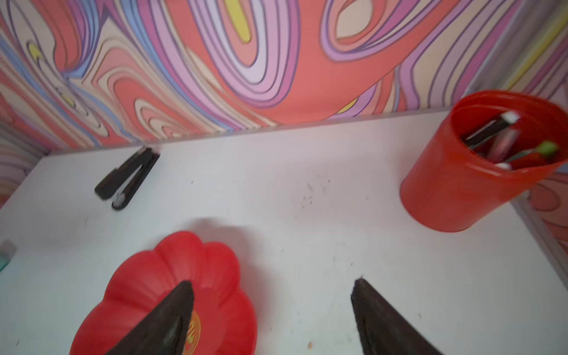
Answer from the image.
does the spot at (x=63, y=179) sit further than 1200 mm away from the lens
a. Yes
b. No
b
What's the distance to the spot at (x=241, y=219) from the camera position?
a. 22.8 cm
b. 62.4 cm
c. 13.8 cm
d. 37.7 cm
d
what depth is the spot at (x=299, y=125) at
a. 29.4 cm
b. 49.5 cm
b
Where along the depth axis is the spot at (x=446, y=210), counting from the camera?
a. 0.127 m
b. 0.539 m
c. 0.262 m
c
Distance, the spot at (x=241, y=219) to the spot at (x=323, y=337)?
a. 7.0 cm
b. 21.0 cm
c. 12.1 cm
b
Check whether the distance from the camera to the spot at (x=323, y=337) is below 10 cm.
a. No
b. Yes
a
